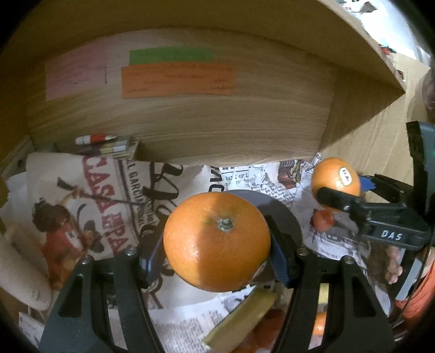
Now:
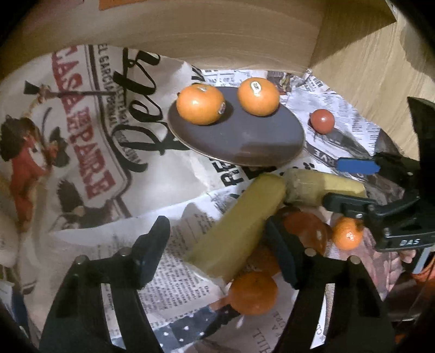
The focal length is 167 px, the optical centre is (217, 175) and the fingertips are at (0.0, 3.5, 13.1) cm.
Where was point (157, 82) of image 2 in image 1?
[180, 187]
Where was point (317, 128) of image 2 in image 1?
[317, 228]
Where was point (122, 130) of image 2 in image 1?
[149, 229]
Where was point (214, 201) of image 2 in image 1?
[223, 304]
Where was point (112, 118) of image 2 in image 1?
[141, 220]
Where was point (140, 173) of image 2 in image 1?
[168, 277]
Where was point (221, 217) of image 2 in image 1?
[227, 315]
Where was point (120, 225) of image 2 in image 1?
[154, 312]
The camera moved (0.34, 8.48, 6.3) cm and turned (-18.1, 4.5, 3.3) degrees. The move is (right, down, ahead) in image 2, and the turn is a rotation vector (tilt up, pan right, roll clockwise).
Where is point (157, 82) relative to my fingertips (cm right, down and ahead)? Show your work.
Match in image 1: (180, 187)
Lens distortion: too large to triangulate
Depth by eye ≈ 23.1 cm
Right of the camera ≈ -9.8 cm
Down from the camera ≈ -15.3 cm
Offset = (right, down, depth) - fingertips = (-9.8, -15.3, 23.1) - (0.0, 3.5, 13.1) = (-9.8, -18.8, 10.0) cm
Between the fingers? no
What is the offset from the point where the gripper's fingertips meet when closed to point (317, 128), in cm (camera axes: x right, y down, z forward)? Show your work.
Match in image 1: (317, 228)
Lens distortion: too large to triangulate
Depth by eye ≈ 24.9 cm
Right of the camera ≈ 17.6 cm
Down from the camera ≈ -8.3 cm
Offset = (right, down, depth) - fingertips = (17.6, -8.3, 24.9) - (0.0, 3.5, 13.1) = (17.6, -11.8, 11.8) cm
Between the fingers? no
